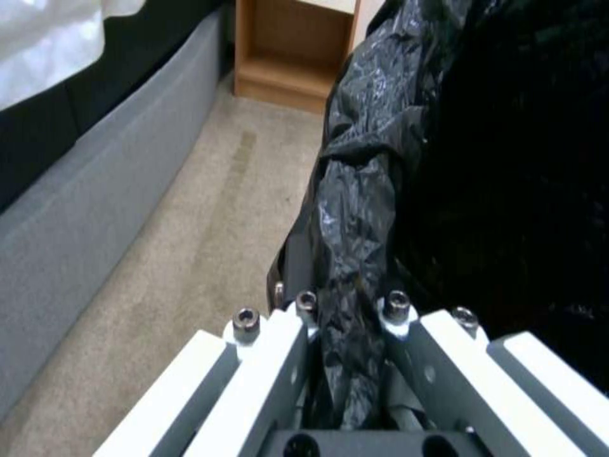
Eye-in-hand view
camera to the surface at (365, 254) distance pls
about 105 millimeters
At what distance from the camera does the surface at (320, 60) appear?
about 1306 millimeters
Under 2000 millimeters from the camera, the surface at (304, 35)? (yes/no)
yes
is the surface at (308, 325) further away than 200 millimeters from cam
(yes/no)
no
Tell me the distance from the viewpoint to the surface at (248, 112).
about 1061 millimeters
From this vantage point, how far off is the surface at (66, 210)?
about 441 millimeters
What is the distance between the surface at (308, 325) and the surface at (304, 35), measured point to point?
about 1325 millimeters
